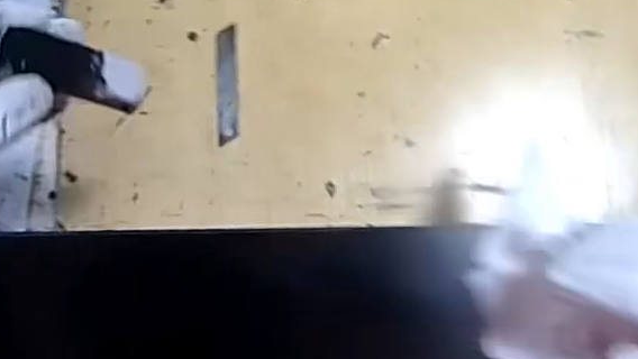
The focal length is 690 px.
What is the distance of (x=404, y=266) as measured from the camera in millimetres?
575

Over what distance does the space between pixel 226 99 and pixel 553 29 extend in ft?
0.875

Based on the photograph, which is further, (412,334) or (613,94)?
(412,334)

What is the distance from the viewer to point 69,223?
0.543 m

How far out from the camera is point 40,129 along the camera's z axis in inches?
22.02

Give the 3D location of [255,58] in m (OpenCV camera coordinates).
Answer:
(-0.051, -0.097, 0.550)

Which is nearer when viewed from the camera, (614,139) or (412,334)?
(614,139)

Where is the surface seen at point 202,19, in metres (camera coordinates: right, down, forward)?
(-0.095, -0.131, 0.559)

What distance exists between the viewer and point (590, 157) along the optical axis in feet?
1.720

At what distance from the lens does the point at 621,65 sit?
53.0cm

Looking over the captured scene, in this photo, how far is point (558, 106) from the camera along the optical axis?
53.3cm

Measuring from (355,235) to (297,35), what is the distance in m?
0.171

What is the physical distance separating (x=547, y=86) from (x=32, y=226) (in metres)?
0.428

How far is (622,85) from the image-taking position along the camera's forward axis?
1.724ft

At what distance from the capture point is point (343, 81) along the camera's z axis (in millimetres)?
541

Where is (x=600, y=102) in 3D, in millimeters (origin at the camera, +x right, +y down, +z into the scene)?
(219, -60, 527)

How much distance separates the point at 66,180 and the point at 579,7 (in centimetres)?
43.2

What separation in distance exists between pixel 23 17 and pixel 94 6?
258 mm

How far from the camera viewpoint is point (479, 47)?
1.787 feet

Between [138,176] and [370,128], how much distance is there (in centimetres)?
18.6
